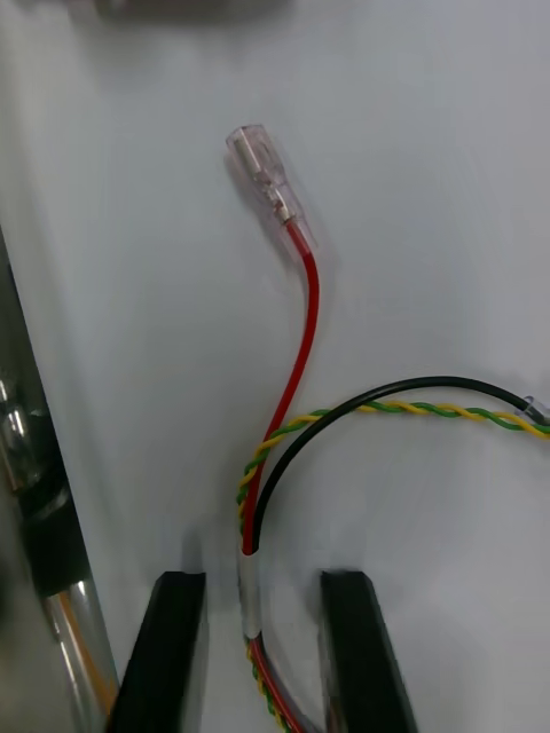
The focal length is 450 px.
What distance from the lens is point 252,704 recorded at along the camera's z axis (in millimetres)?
114

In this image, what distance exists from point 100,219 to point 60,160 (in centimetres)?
1.2

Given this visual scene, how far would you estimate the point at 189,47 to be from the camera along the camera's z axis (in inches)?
2.99

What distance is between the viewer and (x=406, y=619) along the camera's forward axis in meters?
0.104

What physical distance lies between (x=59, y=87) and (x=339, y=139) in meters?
0.050

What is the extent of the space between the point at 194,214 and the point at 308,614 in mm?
92

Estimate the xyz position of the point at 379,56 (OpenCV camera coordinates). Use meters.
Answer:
(0.019, -0.052, 0.074)

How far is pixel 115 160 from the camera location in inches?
3.22

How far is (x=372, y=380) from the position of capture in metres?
0.089

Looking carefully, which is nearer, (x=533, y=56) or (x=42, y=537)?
(x=533, y=56)

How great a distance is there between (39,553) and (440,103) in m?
0.121

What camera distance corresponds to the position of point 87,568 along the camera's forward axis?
106 mm

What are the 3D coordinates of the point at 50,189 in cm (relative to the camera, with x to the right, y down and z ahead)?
(-4.0, -3.3, 8.4)

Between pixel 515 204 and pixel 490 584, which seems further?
pixel 490 584

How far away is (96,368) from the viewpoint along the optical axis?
93 mm

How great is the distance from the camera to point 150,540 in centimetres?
10.3

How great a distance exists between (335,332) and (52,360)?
0.190 ft

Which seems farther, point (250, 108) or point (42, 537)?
point (42, 537)

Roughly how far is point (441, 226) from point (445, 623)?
3.47 inches

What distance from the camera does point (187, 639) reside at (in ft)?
0.265

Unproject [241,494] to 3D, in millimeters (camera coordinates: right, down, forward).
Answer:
(-5, 27, 95)
